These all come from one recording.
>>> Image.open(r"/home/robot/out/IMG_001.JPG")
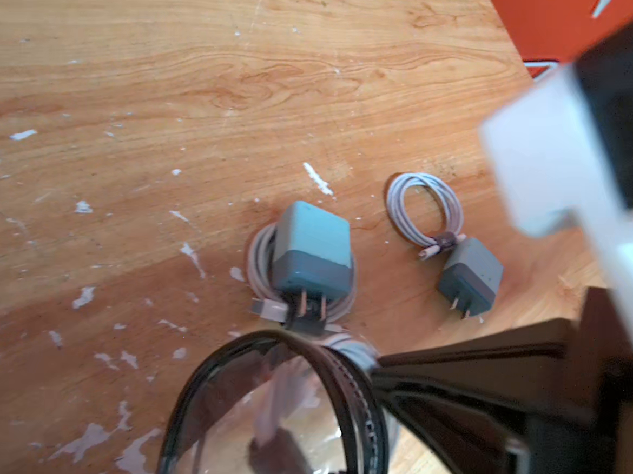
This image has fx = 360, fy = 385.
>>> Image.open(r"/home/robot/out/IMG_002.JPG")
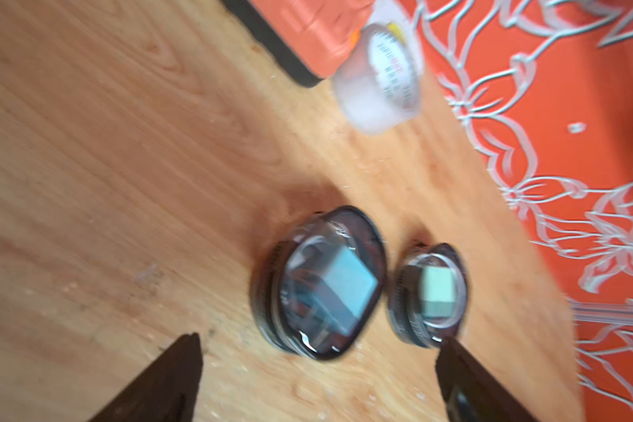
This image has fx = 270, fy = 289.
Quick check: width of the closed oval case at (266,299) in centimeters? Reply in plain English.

The closed oval case at (266,299) measures 8.3 cm across.

